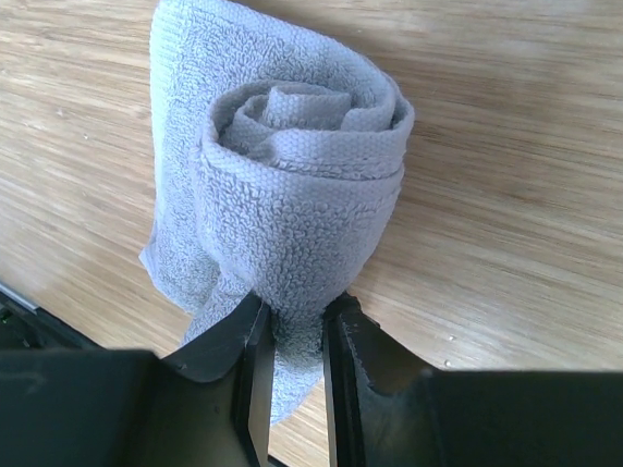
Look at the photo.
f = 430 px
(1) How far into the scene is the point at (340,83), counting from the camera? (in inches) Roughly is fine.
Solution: 5
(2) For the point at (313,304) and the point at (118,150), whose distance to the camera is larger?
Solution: point at (118,150)
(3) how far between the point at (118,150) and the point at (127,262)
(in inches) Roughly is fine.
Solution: 3
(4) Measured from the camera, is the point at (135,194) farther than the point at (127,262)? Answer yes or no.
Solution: no
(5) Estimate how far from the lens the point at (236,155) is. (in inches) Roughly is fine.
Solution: 4
